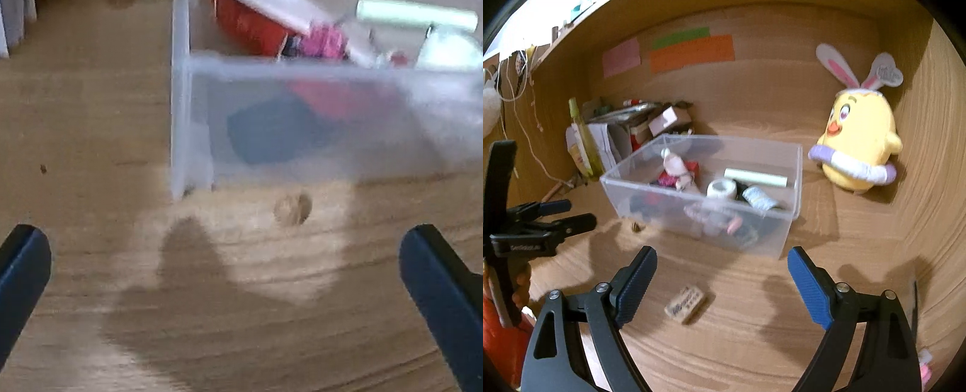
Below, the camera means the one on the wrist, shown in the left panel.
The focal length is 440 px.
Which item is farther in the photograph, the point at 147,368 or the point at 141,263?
the point at 141,263

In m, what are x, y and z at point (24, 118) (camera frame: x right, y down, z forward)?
(-0.114, -0.037, 0.207)

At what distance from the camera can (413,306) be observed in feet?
0.579

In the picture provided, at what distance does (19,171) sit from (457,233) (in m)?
0.215

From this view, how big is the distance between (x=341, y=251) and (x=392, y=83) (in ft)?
0.254

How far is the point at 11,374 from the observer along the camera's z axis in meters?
0.139

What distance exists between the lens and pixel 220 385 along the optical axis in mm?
151

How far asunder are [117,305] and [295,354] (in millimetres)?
71

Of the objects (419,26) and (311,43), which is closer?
(311,43)

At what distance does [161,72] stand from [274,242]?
119 millimetres

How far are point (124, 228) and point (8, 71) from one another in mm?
130

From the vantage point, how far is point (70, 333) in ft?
0.503

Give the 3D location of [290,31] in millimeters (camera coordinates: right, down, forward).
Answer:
(26, -85, 215)

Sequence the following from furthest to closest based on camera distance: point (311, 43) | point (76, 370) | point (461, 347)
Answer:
point (311, 43)
point (76, 370)
point (461, 347)

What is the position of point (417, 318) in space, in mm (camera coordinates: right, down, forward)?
(75, 56, 174)

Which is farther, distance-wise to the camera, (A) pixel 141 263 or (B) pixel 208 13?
(B) pixel 208 13

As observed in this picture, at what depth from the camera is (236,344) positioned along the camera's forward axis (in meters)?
0.161

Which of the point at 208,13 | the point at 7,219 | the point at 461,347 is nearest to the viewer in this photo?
the point at 461,347

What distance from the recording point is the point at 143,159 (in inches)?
8.03

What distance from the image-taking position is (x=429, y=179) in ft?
0.712

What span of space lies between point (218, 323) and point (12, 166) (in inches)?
4.76

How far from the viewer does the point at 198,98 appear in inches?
5.59

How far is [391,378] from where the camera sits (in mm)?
157
